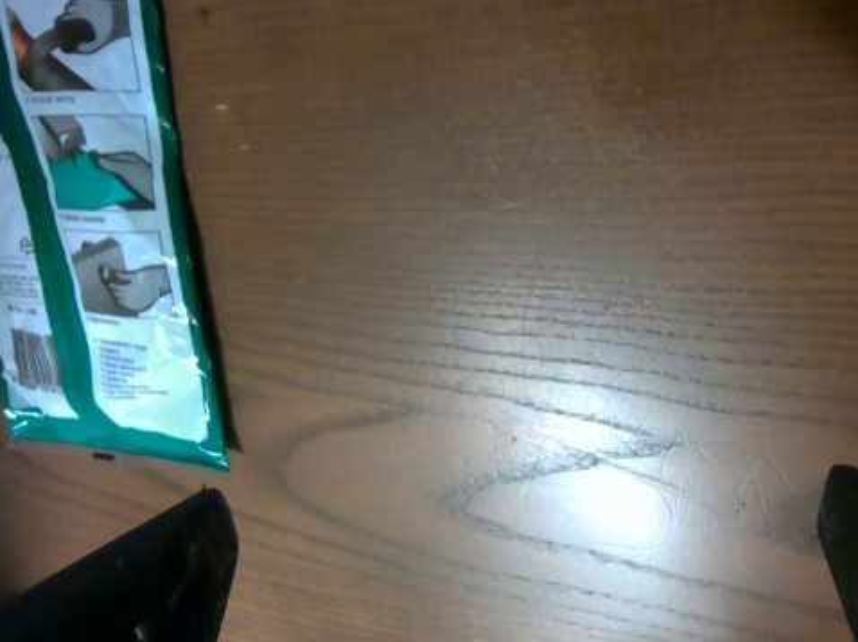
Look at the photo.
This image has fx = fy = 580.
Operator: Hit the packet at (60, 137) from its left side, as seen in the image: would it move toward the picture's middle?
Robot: yes
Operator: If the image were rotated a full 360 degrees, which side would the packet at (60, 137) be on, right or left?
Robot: left
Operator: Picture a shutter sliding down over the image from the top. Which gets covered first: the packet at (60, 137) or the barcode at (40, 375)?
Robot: the packet
